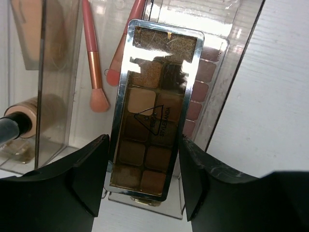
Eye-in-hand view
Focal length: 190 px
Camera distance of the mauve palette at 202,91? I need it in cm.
21.0 centimeters

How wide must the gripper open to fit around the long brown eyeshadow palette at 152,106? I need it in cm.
5.2 centimeters

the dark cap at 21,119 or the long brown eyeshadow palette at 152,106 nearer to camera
the long brown eyeshadow palette

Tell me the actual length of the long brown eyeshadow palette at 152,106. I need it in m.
0.131 meters

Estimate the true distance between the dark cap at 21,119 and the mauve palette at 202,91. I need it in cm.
18.5 centimeters

